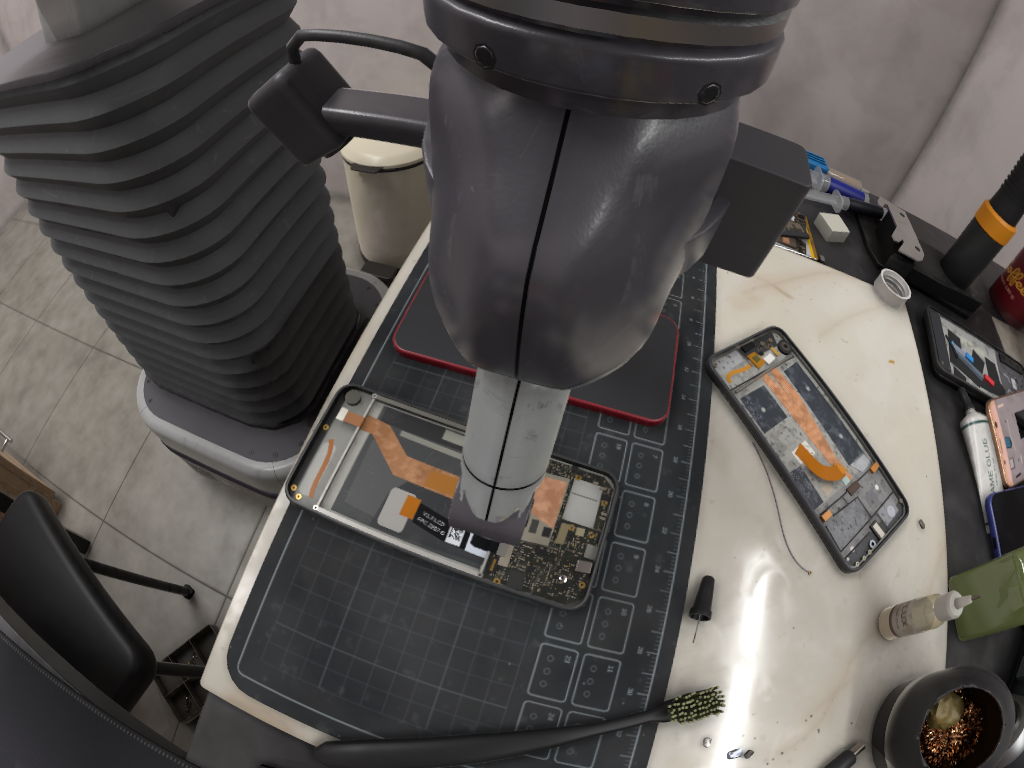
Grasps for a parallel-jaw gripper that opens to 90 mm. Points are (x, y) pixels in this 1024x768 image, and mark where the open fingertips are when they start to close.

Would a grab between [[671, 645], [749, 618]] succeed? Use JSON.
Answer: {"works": false, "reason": "slips"}

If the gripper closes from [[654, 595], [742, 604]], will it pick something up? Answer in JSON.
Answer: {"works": true}

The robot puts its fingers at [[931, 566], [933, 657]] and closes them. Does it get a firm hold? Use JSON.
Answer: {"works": true}

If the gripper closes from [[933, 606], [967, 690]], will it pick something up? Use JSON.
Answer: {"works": false, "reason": "blocked"}

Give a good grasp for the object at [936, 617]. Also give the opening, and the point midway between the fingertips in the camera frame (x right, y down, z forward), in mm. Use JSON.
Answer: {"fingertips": [[927, 559], [932, 664]], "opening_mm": 56, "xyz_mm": [212, 115, 176]}

